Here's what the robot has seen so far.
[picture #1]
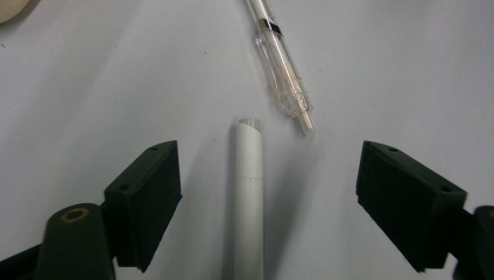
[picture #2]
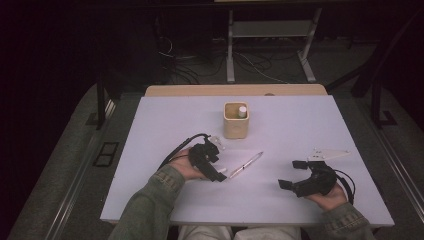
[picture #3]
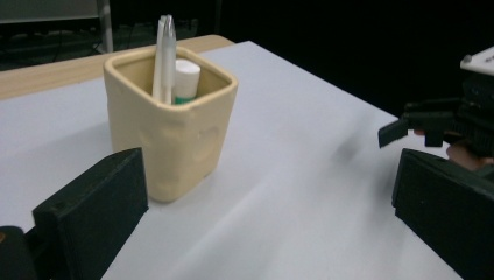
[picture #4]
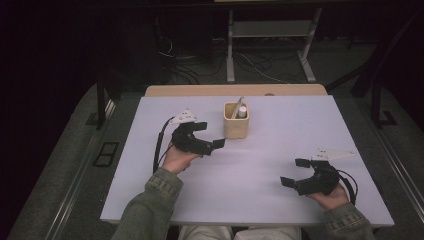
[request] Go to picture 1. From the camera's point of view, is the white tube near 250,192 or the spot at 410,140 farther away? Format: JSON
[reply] {"estimate": "spot at 410,140"}
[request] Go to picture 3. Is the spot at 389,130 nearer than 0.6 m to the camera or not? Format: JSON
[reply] {"estimate": true}
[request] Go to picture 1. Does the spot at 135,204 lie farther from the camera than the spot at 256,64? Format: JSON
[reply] {"estimate": false}
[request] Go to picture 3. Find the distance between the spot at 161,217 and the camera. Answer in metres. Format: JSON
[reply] {"estimate_m": 0.225}
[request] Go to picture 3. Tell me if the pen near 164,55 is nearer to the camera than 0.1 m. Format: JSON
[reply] {"estimate": false}
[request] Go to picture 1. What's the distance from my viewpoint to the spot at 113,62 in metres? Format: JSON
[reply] {"estimate_m": 0.129}
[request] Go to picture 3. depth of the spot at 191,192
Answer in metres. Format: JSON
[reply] {"estimate_m": 0.252}
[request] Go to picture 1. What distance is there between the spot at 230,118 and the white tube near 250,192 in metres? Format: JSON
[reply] {"estimate_m": 0.041}
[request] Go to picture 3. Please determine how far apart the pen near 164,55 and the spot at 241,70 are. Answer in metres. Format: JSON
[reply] {"estimate_m": 0.285}
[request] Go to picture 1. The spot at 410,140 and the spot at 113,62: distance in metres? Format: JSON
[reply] {"estimate_m": 0.170}
